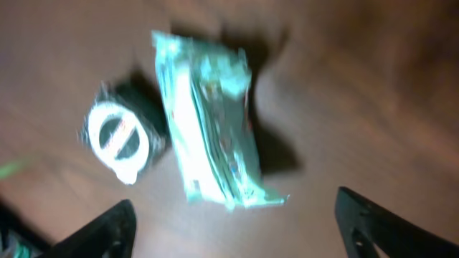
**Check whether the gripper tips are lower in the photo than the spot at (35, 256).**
no

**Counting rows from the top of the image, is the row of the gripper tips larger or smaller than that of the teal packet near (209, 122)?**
larger

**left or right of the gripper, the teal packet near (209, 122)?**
left

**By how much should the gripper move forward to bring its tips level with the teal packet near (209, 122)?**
4.9 centimetres

